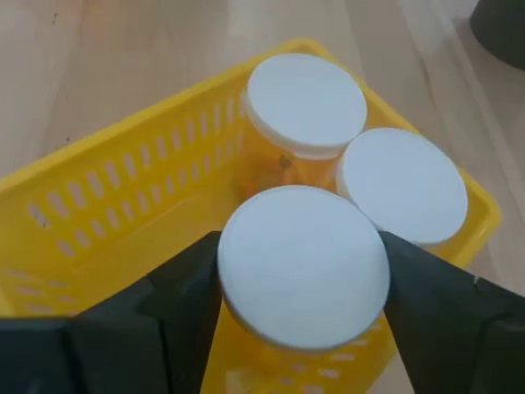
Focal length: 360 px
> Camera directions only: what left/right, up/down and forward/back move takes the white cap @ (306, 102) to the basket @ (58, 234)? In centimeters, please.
left: 9.1, then down: 4.8, then forward: 0.0
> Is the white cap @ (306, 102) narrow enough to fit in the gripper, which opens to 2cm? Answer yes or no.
No
